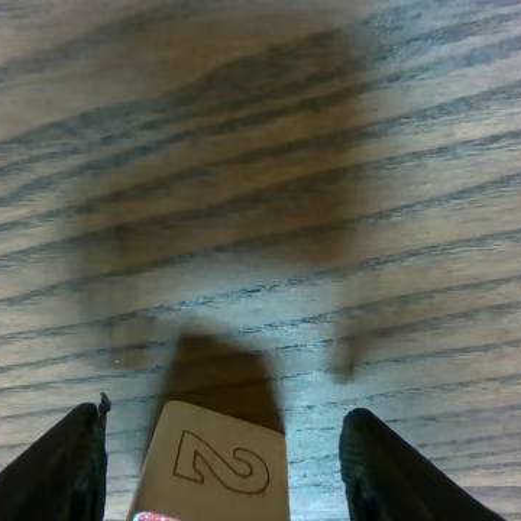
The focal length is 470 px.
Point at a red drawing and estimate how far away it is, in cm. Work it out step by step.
Pixel: (246, 482)
Endpoints: (177, 452), (267, 479)
Span in the image = √((267 − 177)² + (479 − 452)²) = 94 px
True span ≈ 2.0 cm
Distance from the camera = focal length × true span / span in the image = 470 × 2.0 / 94 = 10.0 cm
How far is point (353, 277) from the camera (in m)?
0.10
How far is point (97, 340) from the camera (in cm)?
10.5
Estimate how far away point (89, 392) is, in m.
0.11
